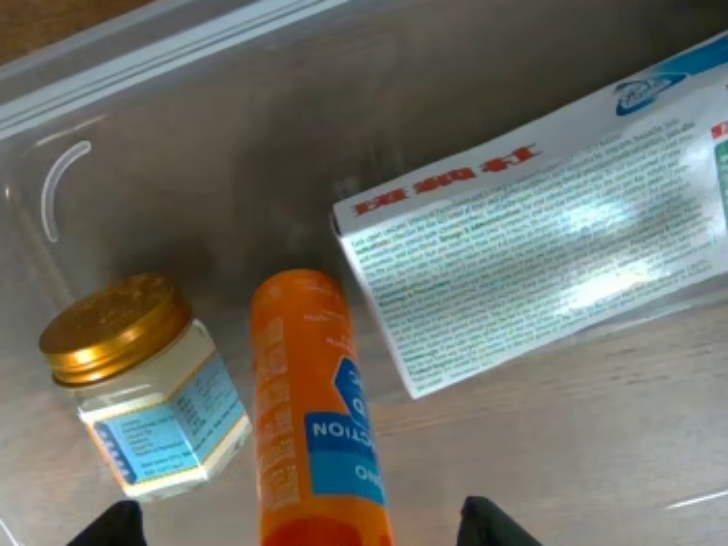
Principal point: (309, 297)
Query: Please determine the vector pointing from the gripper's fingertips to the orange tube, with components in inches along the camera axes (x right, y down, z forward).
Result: (-0.1, -1.1, 2.9)
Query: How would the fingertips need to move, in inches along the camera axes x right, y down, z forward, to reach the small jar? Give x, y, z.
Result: (-1.7, -0.9, 2.6)
